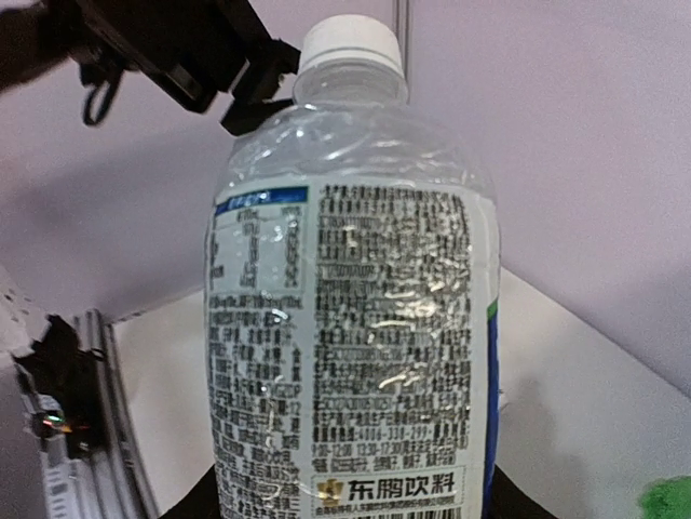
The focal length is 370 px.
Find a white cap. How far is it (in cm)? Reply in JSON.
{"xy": [343, 37], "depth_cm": 8.8}
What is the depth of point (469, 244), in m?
0.062
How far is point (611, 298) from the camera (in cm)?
50.9
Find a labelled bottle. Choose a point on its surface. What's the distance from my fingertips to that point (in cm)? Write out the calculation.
Where the fingertips would meet: pixel (351, 448), depth ≈ 9.3 cm
Labelled bottle: pixel (353, 233), depth ≈ 5.9 cm
Forward = object depth − fingertip depth = 5.9 − 9.3 = -3.4 cm
Right of the fingertips ≈ 0.0 cm
Down from the fingertips ≈ -5.7 cm
Total distance = √(forward² + right² + down²) = √((-3.4)² + 0.0² + (-5.7)²) = 6.6 cm
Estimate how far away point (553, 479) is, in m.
0.345
